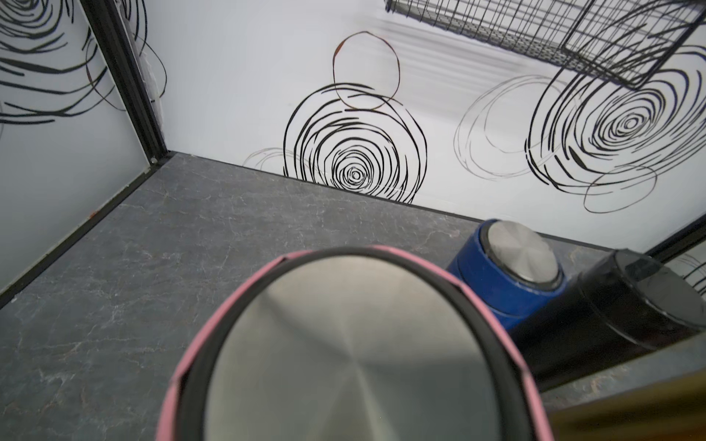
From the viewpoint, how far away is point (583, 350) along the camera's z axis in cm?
20.4

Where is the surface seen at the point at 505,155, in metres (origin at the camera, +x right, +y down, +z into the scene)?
(0.317, -0.130, 0.504)

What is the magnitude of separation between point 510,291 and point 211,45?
553 mm

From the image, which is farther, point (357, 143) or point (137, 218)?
point (357, 143)

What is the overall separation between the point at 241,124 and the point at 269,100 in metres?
0.08

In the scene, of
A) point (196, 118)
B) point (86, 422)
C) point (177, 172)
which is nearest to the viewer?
point (86, 422)

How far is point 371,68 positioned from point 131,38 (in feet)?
1.40

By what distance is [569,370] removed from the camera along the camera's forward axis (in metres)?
0.22

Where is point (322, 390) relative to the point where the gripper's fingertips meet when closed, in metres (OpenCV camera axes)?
(-0.008, -0.007, -0.027)

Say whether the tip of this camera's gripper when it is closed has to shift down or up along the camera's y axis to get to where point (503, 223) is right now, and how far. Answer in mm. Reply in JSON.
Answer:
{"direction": "up", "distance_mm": 50}

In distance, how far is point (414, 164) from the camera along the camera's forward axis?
1.761 ft

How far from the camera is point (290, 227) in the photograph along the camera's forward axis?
1.456ft

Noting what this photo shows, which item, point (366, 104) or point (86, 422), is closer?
point (86, 422)

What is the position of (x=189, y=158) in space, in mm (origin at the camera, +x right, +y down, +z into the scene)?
(-339, -128, 517)

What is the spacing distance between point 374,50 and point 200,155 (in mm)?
430

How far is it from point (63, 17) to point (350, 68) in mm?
415

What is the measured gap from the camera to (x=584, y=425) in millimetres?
264

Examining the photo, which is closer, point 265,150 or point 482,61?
point 482,61

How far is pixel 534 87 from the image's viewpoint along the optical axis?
42.4 centimetres

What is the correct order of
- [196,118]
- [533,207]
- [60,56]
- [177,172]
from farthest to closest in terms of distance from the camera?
[533,207] > [196,118] > [177,172] > [60,56]

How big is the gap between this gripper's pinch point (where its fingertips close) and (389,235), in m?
0.39

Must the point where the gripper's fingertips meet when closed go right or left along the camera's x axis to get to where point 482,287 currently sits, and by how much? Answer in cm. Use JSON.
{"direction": "right", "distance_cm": 9.3}

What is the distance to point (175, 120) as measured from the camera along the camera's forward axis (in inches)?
20.54

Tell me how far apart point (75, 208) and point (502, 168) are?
0.77 meters

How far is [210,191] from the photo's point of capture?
0.47 meters

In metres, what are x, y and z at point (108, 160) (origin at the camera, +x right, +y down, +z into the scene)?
(-0.436, -0.106, 0.443)

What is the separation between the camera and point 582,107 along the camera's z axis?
433mm
